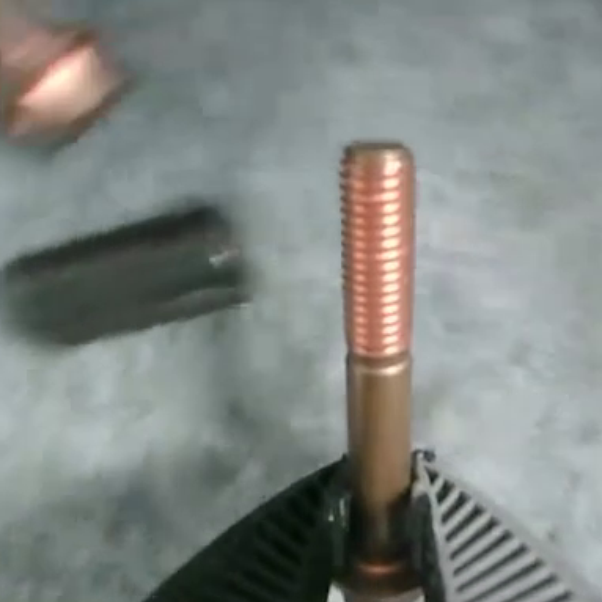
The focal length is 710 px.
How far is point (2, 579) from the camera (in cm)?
15.5
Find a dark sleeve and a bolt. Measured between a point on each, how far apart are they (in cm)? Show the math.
Dark sleeve: at (120, 274), depth ≈ 12.5 cm
Bolt: at (376, 305), depth ≈ 10.3 cm
Offset in the image plane ≈ 4.7 cm
Depth offset = 12.5 - 10.3 = 2.2 cm
Straight-line distance = sqrt(offset in the image plane^2 + depth offset^2) = sqrt(4.7^2 + 2.2^2) = 5.2 cm
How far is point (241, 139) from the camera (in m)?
0.119
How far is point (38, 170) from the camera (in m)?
0.116
